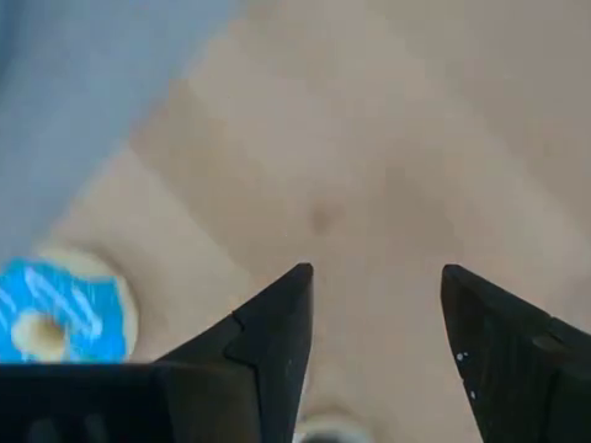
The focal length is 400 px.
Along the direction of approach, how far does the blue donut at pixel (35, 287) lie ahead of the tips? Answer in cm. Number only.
8.2
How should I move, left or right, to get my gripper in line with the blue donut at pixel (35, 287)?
left
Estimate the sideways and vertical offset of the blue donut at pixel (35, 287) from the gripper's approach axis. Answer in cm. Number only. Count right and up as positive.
-17.1, -4.9
